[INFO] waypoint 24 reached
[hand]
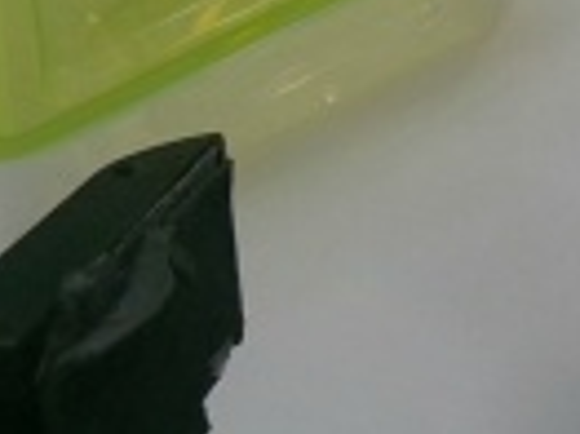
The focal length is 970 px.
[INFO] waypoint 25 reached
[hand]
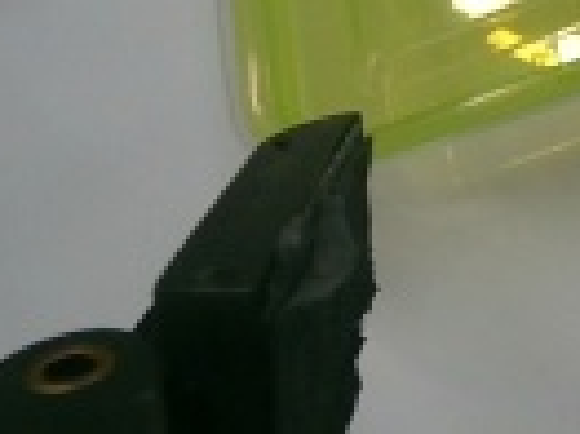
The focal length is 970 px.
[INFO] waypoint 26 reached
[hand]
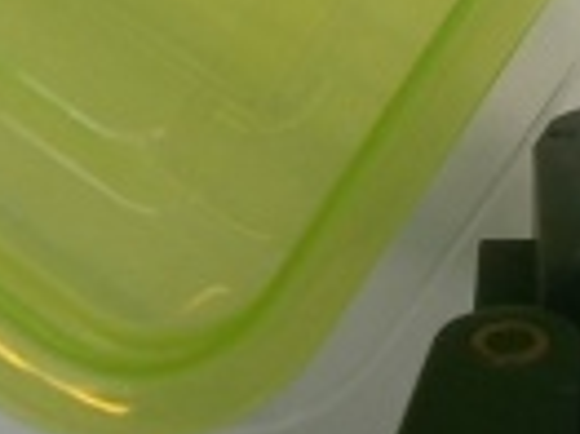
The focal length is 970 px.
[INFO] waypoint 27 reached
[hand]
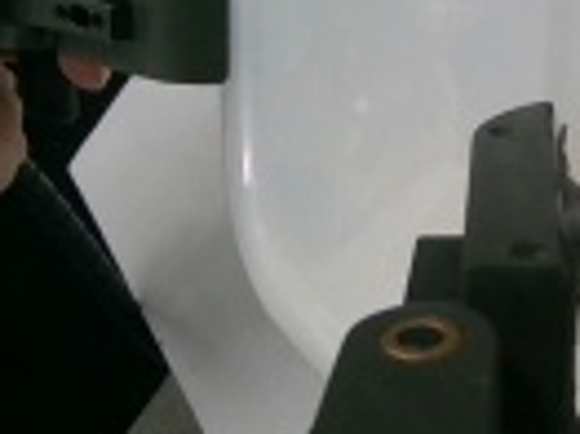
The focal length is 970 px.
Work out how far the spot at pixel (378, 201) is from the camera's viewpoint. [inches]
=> The spot at pixel (378, 201) sits about 7.0 inches away.
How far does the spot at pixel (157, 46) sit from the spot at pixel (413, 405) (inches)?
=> Around 6.3 inches.
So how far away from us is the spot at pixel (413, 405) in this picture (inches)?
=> Maybe 2.5 inches.
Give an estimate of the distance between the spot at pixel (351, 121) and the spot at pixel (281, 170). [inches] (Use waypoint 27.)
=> They're about 1.1 inches apart.
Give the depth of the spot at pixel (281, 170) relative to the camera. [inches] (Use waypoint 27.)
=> That's 8.1 inches.
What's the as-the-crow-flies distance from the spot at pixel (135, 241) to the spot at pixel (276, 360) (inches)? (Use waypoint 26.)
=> Around 1.3 inches.
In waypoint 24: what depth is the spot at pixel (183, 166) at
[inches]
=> Estimated at 3.7 inches.
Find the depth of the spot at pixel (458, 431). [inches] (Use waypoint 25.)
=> 8.2 inches or so.
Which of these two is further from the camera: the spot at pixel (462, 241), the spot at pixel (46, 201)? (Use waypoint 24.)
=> the spot at pixel (46, 201)
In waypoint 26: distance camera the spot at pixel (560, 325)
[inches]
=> 2.8 inches or so.
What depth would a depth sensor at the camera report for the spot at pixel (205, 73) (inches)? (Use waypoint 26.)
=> About 5.9 inches from the camera.
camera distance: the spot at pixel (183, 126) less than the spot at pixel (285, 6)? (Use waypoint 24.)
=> nope
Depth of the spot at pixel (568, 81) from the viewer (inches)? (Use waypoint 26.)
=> 5.2 inches.
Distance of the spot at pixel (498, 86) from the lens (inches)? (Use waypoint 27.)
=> Somewhere near 5.1 inches.
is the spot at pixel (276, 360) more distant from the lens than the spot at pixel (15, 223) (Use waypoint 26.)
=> nope
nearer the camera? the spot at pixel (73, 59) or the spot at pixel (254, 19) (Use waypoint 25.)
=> The spot at pixel (254, 19).
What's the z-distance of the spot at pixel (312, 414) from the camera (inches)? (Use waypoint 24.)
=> Its depth is about 9.0 inches.
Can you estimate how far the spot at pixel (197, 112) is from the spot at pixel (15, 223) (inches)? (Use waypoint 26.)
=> My estimate is 1.3 inches.
